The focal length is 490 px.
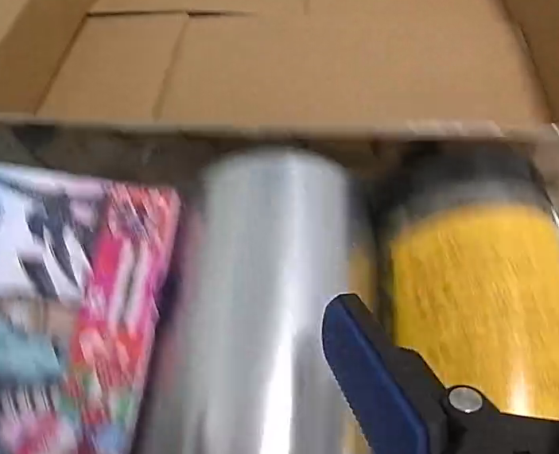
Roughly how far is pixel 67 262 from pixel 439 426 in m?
0.143

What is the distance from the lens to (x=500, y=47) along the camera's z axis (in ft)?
1.051

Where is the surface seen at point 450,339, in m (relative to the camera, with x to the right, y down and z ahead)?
(0.058, 0.038, 0.153)

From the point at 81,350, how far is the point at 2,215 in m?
0.065

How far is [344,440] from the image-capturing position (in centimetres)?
14.5

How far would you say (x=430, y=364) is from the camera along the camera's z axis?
0.154 m

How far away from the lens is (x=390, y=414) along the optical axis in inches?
3.36

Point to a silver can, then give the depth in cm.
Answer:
(244, 372), 14.6 cm

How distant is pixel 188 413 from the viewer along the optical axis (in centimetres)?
14.3

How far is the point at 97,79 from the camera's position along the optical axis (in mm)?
317

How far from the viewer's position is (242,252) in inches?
6.57

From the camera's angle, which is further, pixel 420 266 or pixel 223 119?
pixel 223 119

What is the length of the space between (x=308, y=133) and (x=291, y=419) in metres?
0.113

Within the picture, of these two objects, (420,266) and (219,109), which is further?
(219,109)

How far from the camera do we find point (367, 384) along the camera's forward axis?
0.315 feet

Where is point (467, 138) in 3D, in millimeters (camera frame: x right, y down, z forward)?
(81, -33, 193)

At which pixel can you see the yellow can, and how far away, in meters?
(479,308), 0.153 meters

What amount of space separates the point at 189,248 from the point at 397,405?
0.114 m

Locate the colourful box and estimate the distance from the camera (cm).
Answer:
(17,324), 15.4 cm

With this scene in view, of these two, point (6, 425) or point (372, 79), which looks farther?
point (372, 79)
